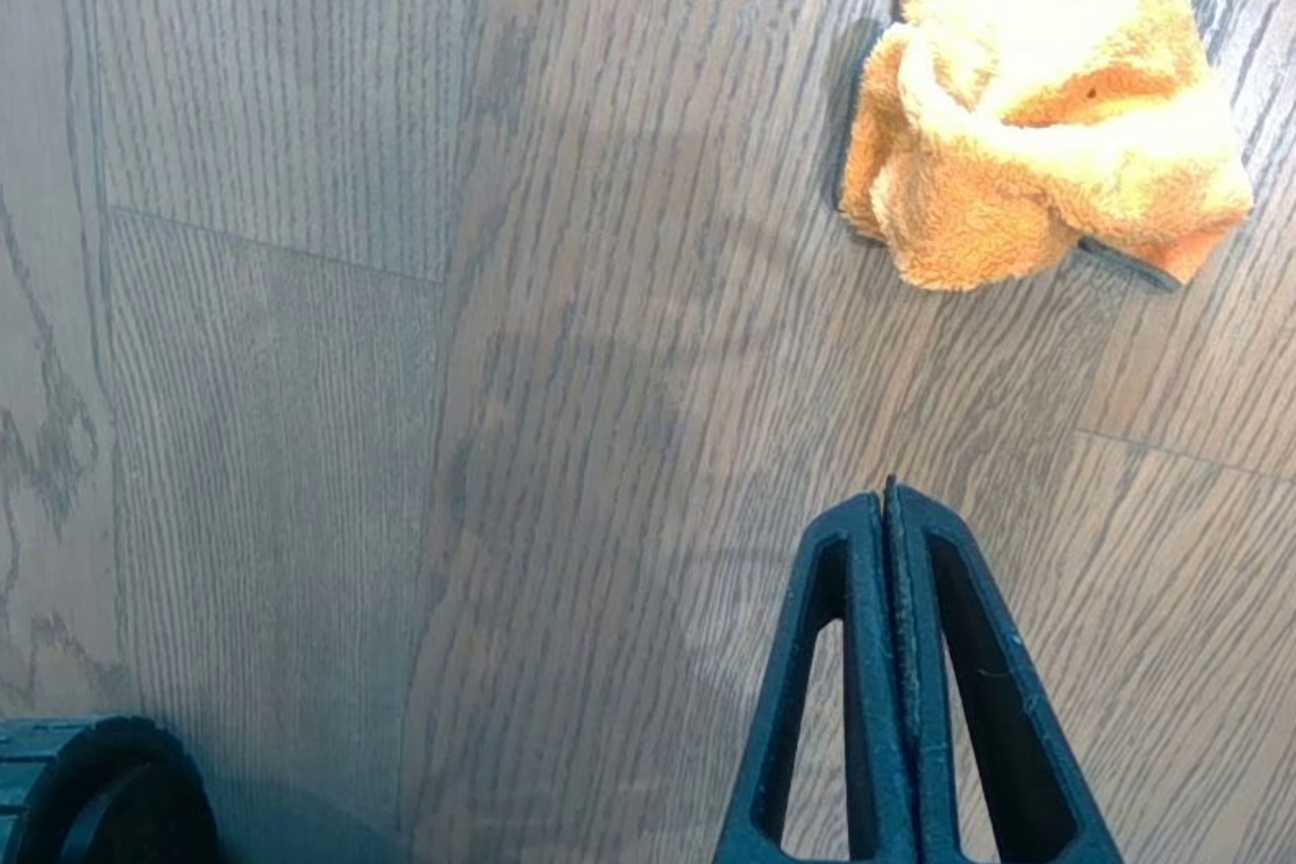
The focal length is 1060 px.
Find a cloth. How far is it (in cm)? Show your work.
Pixel: (1039, 123)
Endpoints: (850, 132), (1239, 132)
Apparent size = 1239 - 850 = 389 px
Actual size: about 12.7 cm
Depth = focal length * actual size / apparent size = 1060 * 12.7 / 389 = 34.6 cm
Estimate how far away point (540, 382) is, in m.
0.428
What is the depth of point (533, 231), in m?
0.402
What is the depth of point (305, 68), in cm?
38.0
